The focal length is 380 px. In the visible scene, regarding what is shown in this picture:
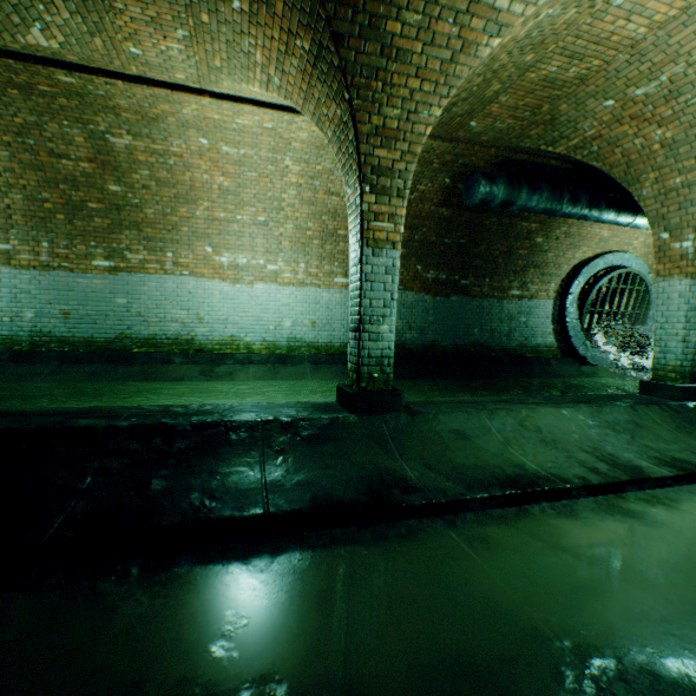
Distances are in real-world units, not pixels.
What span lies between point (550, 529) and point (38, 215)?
954 centimetres

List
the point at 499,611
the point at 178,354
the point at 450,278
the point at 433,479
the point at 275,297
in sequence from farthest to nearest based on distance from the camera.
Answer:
1. the point at 450,278
2. the point at 275,297
3. the point at 178,354
4. the point at 433,479
5. the point at 499,611

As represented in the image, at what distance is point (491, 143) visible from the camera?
685 centimetres

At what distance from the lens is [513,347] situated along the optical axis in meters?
10.6

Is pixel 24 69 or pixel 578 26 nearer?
pixel 578 26

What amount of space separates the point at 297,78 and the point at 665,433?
6099mm

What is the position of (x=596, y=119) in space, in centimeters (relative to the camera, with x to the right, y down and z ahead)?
(372, -342, 554)

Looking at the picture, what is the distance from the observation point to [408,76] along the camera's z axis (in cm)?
367

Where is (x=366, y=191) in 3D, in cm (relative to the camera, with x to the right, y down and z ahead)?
(20, -166, 399)

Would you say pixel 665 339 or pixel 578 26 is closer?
pixel 578 26

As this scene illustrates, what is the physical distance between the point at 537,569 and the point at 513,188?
22.7 ft

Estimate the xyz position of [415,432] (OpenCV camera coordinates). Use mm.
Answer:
(713, 878, 3923)

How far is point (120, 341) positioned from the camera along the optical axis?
802cm

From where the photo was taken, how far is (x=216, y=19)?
4226 mm

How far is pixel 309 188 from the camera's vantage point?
8.04m

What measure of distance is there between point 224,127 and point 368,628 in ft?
24.6

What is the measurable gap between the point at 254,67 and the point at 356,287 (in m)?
3.11

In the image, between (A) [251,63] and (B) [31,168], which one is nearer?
(A) [251,63]

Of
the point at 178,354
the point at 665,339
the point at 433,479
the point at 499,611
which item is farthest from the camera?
the point at 178,354

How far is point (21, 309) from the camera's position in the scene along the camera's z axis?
296 inches

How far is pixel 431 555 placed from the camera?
7.80 feet

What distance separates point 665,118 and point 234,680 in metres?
7.32

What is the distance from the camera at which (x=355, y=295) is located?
427 centimetres
